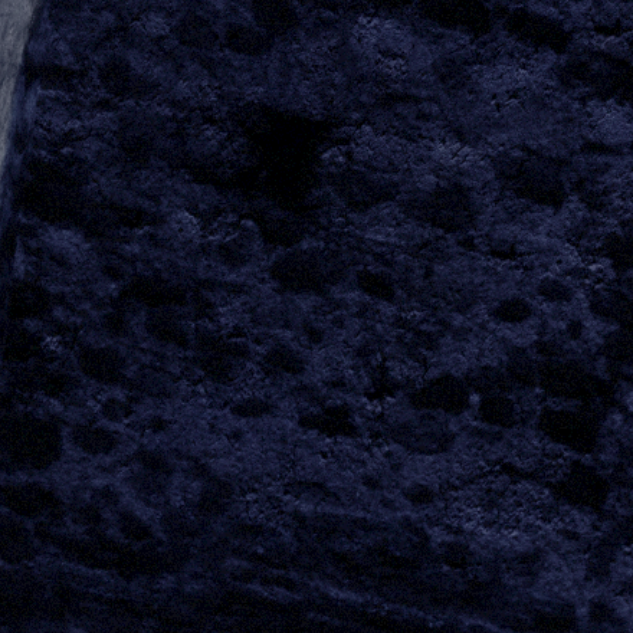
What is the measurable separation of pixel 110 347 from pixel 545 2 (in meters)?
1.80

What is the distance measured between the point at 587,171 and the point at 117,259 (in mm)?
1569

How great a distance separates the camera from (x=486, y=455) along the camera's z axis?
61.4 inches

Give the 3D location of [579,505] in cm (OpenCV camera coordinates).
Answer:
(89, 64, 155)

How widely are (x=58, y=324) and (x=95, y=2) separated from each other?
3.56ft

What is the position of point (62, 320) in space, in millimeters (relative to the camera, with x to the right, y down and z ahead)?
(-907, 13, 1649)

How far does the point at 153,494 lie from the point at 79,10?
168 centimetres

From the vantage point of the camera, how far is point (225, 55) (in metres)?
1.50

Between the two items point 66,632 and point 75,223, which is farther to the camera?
point 66,632

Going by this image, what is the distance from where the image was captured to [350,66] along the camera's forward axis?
1464mm

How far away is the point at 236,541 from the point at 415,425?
0.78 meters

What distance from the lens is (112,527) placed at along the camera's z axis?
67.7 inches

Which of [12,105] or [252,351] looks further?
[12,105]

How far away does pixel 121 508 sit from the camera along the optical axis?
1.71 m

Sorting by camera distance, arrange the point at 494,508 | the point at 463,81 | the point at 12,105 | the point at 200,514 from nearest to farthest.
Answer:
1. the point at 463,81
2. the point at 494,508
3. the point at 200,514
4. the point at 12,105

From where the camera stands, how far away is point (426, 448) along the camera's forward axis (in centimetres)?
158

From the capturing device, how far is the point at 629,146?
1414 mm

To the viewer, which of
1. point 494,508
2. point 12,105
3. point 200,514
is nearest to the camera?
point 494,508

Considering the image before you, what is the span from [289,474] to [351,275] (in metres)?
0.73

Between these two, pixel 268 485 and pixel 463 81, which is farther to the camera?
pixel 268 485

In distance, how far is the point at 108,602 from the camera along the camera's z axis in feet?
5.77

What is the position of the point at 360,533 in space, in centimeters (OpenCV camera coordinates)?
(16, 77, 163)

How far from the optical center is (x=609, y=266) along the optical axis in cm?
146
